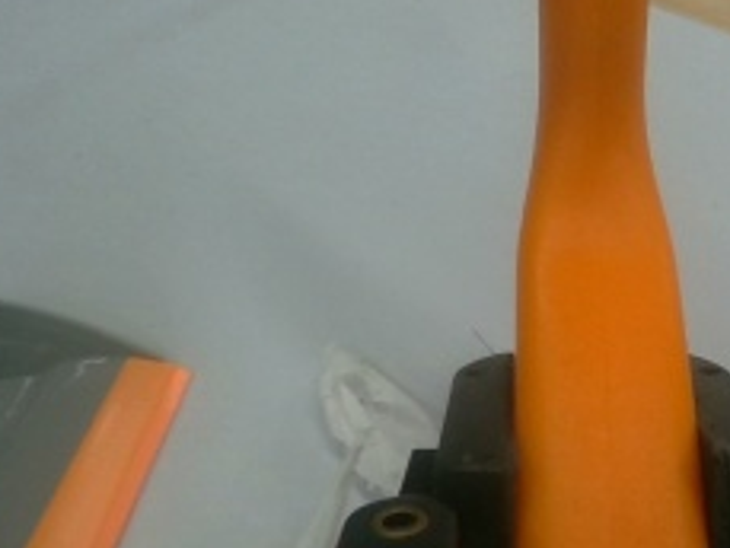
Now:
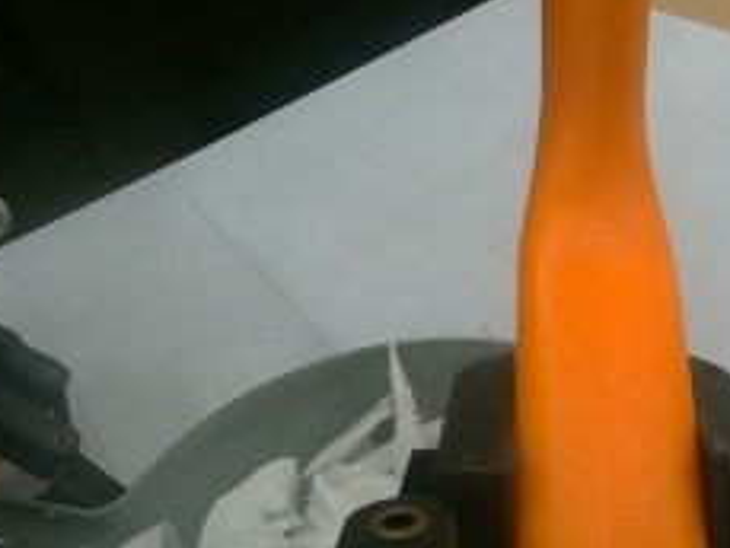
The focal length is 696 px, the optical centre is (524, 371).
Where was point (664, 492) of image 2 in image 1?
moved
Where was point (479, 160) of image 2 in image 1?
[98, 52]
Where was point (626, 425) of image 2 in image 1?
moved
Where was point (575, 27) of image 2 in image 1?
moved
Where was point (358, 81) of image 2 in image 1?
out of view
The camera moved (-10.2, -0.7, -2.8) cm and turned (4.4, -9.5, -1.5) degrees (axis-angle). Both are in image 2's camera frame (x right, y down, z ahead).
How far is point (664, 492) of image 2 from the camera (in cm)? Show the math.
Match in image 1: it moved, so can't triangulate
Estimated depth ≈ 8.0 cm
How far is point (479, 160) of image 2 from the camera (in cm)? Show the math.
Match in image 1: (98, 52)
Lens distortion: small
Without the rotation = (98, 52) rotated by (-4.4, 9.5, 1.5) degrees = (260, 128)
Parallax in x = 260 − 479 = -219 px
Pixels from centre = 260 − 524 = -264 px
Depth = (focal length × move right − pixels from centre × move ahead) / parallax = (696 × (-10.2) − (-264) × (-2.8)) / (-219) = (-7099.2 − 739.2) / (-219) = -7838.4 / (-219) = 35.8 cm
